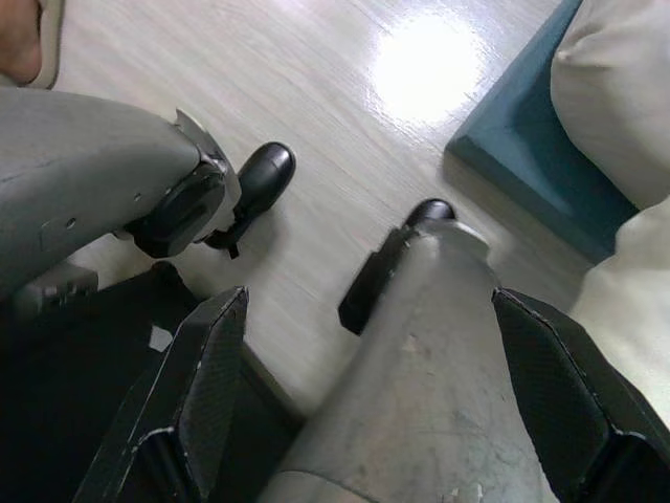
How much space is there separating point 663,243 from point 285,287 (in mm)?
525

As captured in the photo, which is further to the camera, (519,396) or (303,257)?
(303,257)

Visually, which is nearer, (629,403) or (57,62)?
(629,403)

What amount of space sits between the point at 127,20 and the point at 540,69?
57.4cm

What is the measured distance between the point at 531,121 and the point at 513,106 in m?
0.022

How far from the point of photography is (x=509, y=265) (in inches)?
24.10

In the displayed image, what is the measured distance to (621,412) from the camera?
0.226ft

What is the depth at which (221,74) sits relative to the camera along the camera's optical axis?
0.623 metres

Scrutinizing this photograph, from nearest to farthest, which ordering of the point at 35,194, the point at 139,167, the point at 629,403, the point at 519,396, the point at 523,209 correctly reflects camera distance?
the point at 629,403
the point at 519,396
the point at 35,194
the point at 139,167
the point at 523,209

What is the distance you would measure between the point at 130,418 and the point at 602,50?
0.326 meters

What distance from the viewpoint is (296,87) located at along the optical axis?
2.012 feet

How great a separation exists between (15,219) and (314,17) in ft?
1.763

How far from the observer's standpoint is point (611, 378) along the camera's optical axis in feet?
0.243

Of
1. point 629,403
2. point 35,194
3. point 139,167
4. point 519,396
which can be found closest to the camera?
point 629,403

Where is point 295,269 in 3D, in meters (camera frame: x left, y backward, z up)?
(0.061, -0.655, -0.036)

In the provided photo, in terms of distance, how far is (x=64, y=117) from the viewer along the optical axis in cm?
19.5

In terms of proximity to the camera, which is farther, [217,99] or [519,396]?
[217,99]

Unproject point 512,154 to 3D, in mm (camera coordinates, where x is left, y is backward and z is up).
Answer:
(-171, -408, 89)

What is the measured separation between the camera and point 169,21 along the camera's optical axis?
61.6cm

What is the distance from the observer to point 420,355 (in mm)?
150

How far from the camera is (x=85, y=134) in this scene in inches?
7.75

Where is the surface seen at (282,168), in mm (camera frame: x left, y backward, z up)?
(71, -568, 105)
